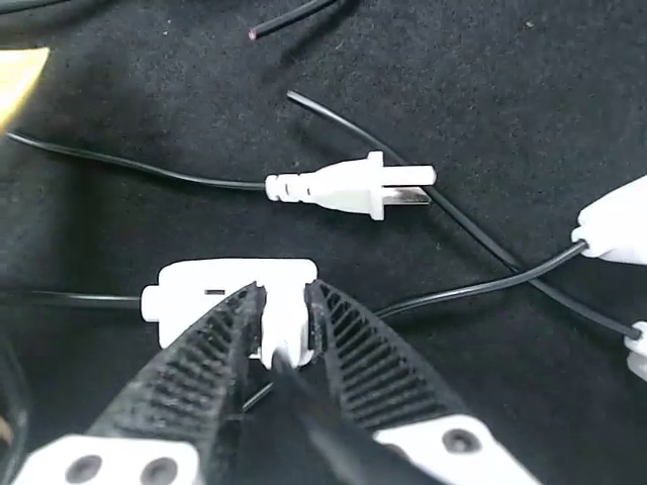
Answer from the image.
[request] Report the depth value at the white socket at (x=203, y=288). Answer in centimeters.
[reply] 13.5 centimeters, roughly.
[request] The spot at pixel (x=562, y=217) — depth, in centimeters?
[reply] I'd say 15.4 centimeters.
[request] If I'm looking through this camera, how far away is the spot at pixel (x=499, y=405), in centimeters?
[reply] Close to 15.5 centimeters.
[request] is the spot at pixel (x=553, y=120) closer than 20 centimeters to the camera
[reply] yes
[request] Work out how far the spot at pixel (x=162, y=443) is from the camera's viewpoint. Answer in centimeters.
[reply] It's about 7.6 centimeters away.
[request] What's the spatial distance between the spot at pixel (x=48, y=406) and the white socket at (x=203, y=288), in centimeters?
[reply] Looks like 8.4 centimeters.
